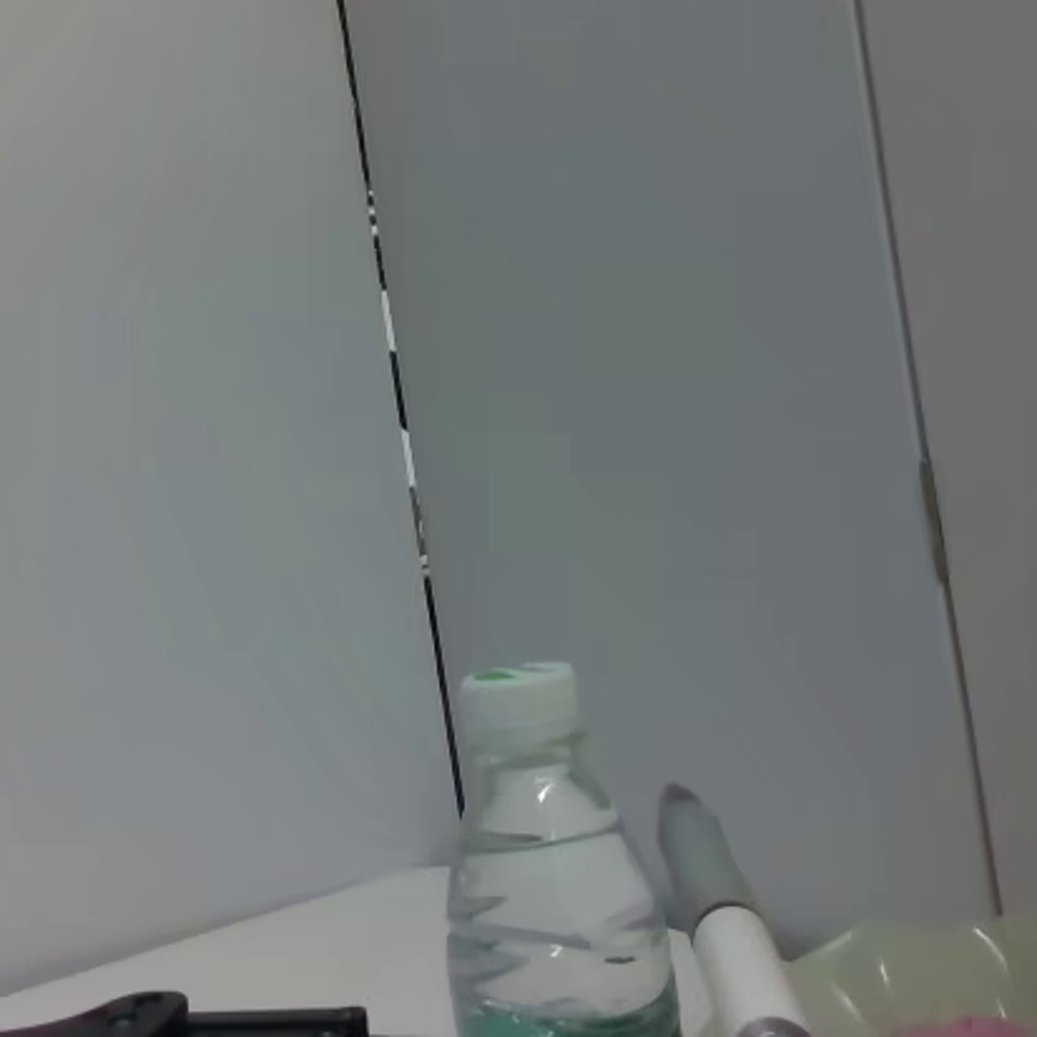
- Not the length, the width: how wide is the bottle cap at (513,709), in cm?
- It measures about 2.0 cm.
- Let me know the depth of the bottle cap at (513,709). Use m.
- Estimated at 0.393 m.
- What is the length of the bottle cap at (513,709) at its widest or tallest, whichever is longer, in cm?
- Roughly 3.0 cm at its longest.
